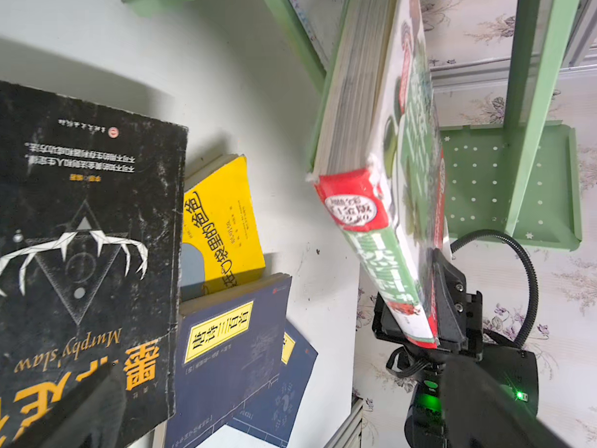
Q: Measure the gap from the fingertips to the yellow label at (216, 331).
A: The fingertips are 0.230 meters from the yellow label at (216, 331).
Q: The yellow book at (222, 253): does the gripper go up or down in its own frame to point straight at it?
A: For pointing at the yellow book at (222, 253), the required vertical shift in the gripper frame is down.
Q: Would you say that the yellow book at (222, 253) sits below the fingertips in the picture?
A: No.
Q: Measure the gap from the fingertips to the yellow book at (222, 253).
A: The fingertips are 0.242 meters from the yellow book at (222, 253).
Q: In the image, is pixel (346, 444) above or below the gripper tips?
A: In the image, pixel (346, 444) is below the gripper tips.
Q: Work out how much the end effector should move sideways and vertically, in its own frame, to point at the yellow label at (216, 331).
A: To line the gripper up with the yellow label at (216, 331) in its own frame, it should move 0.065 meters left and 0.158 meters down.
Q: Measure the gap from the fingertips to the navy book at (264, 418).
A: The fingertips are 0.393 meters from the navy book at (264, 418).
